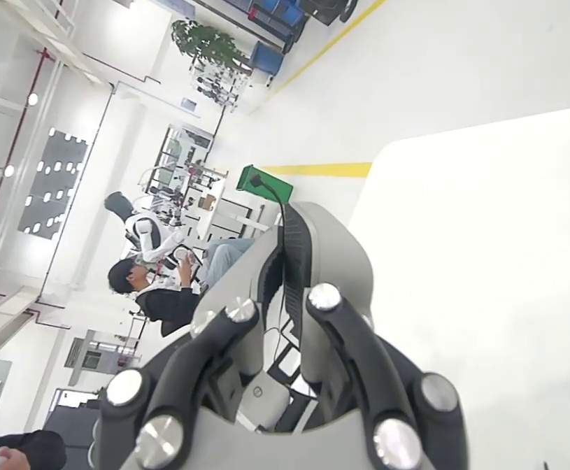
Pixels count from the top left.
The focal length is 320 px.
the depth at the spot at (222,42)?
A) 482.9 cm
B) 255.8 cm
A)
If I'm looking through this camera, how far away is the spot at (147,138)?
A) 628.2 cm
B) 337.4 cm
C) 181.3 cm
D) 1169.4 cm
A)
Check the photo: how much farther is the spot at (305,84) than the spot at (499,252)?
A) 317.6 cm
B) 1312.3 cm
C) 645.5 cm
A)
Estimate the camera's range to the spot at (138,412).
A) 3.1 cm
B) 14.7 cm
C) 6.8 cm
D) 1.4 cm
C)
